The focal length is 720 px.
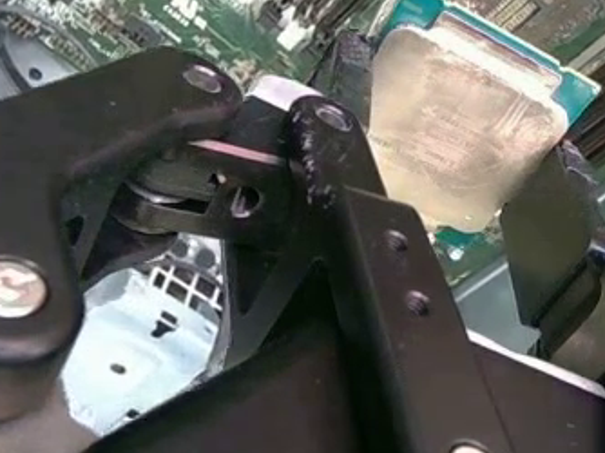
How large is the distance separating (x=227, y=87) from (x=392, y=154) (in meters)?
0.052

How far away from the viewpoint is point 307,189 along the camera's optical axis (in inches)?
3.84

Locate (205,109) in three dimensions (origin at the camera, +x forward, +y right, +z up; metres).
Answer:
(0.101, -0.013, 0.016)

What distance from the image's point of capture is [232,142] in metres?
0.108

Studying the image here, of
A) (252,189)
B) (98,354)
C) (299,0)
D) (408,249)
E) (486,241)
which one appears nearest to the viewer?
(408,249)

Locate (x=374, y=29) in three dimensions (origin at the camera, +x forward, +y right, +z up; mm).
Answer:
(279, 28, 78)

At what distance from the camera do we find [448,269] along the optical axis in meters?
0.350

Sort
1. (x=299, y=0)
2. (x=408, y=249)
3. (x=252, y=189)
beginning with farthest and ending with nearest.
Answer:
(x=299, y=0) > (x=252, y=189) > (x=408, y=249)

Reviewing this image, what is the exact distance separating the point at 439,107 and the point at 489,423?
3.34 inches

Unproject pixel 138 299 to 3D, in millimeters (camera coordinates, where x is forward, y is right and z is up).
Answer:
(275, -59, -26)

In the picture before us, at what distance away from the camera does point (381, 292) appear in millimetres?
77

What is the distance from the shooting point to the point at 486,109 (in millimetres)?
139

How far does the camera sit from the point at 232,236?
0.362 feet

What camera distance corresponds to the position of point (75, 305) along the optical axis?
0.068 m

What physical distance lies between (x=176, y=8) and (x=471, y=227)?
17.5 centimetres

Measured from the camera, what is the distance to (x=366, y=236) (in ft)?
0.277

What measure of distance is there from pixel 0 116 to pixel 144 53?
0.092 feet

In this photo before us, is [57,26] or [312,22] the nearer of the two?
[312,22]

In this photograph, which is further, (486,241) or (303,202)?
(486,241)

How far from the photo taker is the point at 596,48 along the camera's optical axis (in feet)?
0.879

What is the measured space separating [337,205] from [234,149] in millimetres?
24

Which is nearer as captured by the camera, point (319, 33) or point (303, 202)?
point (303, 202)
